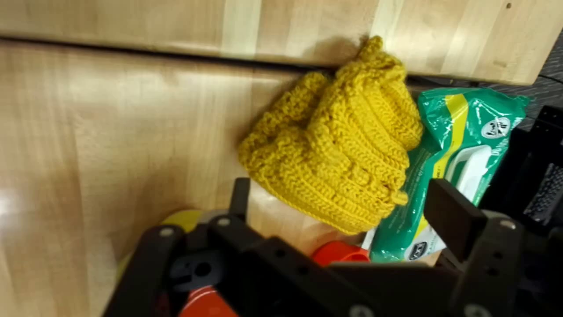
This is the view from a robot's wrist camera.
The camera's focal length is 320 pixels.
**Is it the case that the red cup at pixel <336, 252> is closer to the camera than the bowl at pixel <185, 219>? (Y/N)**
N

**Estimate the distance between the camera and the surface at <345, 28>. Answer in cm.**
27.7cm

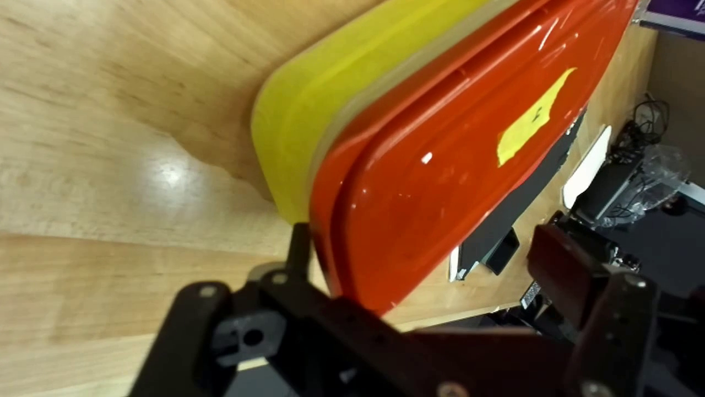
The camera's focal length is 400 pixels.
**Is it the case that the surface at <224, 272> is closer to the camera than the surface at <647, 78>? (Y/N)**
Y

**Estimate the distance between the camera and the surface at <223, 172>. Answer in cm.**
19.4cm

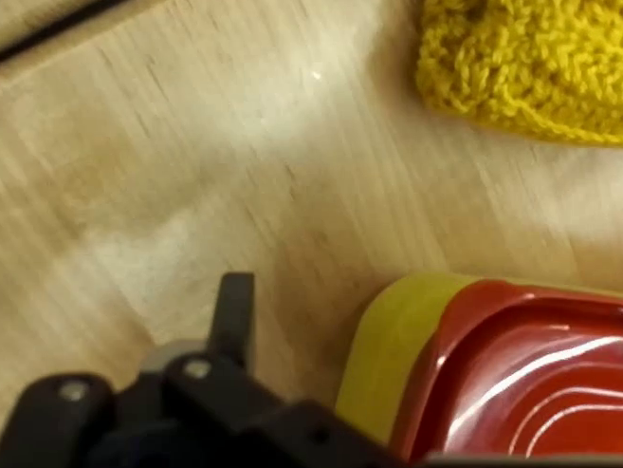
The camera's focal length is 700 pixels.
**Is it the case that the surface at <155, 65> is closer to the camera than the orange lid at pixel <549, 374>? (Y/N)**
N

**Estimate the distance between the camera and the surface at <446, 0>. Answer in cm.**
22.5cm

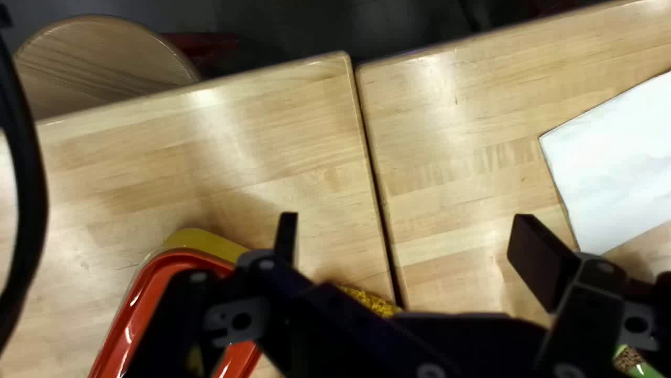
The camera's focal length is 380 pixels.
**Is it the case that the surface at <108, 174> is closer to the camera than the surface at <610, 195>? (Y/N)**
Y

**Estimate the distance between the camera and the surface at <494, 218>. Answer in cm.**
39.7cm

